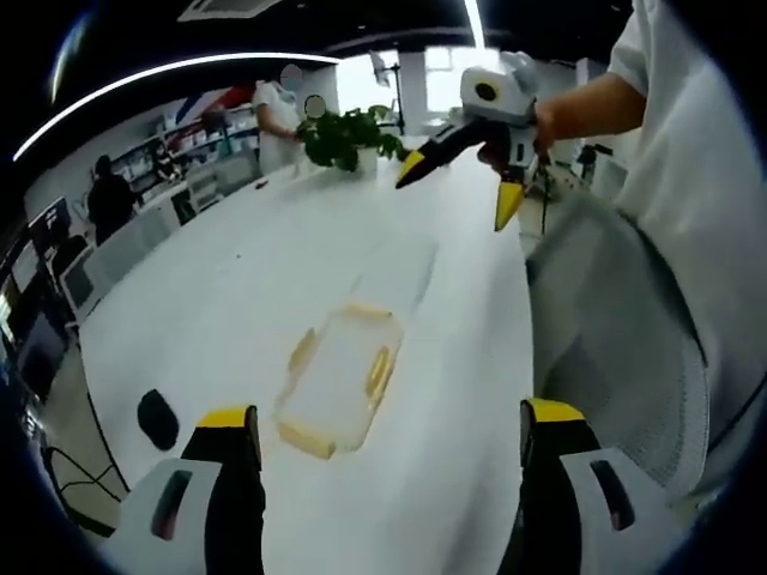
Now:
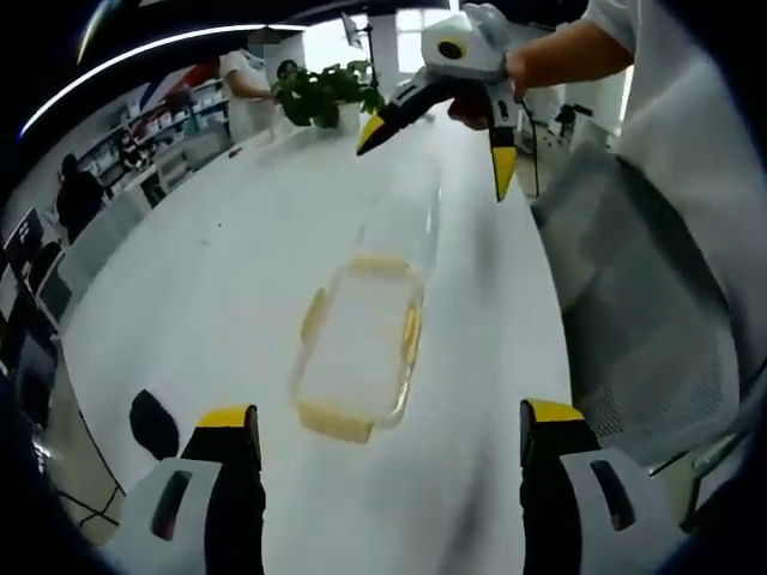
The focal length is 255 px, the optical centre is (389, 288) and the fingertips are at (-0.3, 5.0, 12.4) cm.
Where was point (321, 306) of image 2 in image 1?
[311, 342]
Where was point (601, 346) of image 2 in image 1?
[582, 398]
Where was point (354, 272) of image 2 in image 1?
[343, 316]
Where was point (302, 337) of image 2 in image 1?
[290, 367]
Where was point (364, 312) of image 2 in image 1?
[346, 351]
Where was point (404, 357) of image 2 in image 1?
[369, 394]
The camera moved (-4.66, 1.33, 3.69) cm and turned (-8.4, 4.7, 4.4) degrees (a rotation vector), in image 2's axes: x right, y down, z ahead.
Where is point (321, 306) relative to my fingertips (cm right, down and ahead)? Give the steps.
Same point in image 1: (311, 342)
Lens distortion: too large to triangulate
Depth by eye ≈ 27.0 cm
Right of the camera ≈ -7.4 cm
Down from the camera ≈ 1.9 cm
Offset = (right, down, depth) - fingertips = (-7.4, 1.9, 27.0) - (-0.3, 5.0, 12.4) = (-7.1, -3.1, 14.6) cm
Is that point where the fingertips would close? no
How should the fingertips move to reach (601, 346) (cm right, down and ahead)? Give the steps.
Same point in image 1: (582, 398)
Lens distortion: too large to triangulate
Depth by eye ≈ 20.1 cm
Right of the camera ≈ 23.1 cm
Down from the camera ≈ 6.3 cm
Offset = (right, down, depth) - fingertips = (23.1, 6.3, 20.1) - (-0.3, 5.0, 12.4) = (23.4, 1.3, 7.7) cm
Is that point where the fingertips would close? no
